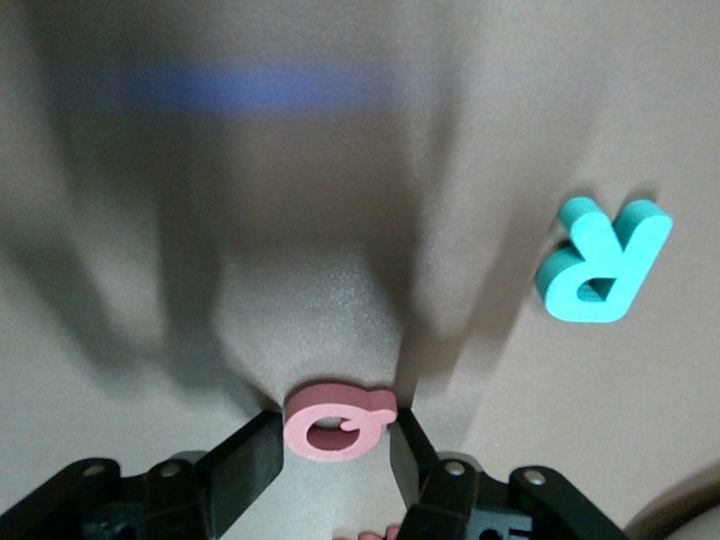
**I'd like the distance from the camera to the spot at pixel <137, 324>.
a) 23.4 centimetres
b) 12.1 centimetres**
b

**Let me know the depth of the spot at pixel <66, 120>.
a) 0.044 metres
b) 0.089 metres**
b

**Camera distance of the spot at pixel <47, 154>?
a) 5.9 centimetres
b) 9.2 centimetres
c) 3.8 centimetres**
b

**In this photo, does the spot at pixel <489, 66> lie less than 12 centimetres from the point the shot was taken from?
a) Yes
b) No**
a

